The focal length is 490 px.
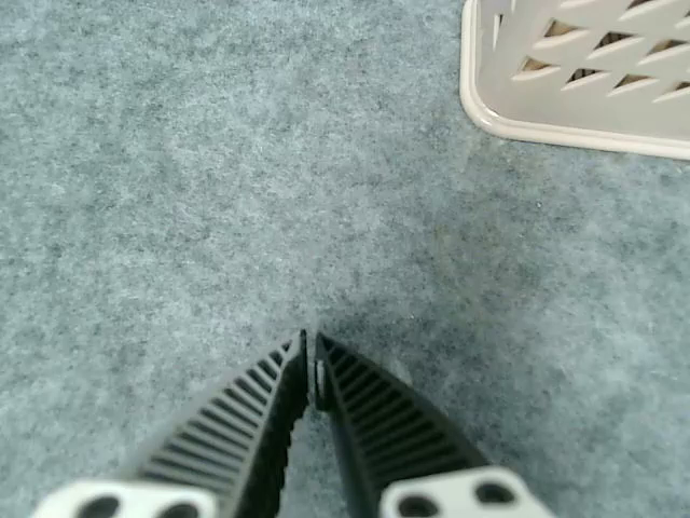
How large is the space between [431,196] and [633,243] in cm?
6.8

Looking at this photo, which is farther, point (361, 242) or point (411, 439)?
point (361, 242)

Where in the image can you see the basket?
[582, 76]

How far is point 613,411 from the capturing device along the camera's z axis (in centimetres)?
15.2

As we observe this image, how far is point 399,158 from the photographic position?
0.540 ft

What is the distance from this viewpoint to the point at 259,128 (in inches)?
6.39

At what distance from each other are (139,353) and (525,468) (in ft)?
0.396

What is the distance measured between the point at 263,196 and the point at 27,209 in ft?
0.229

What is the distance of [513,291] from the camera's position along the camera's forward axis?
0.157 meters

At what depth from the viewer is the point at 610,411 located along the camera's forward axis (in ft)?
0.498

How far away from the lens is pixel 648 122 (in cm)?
16.4

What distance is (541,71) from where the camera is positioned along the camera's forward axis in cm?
15.4

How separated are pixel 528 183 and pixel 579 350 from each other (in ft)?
0.183

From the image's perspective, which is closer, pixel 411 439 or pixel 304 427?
pixel 411 439

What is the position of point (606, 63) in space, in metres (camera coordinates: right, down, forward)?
(0.081, -0.056, 0.147)

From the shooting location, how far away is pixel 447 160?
16.6cm

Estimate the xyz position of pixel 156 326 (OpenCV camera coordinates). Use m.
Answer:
(-0.054, 0.022, 0.149)
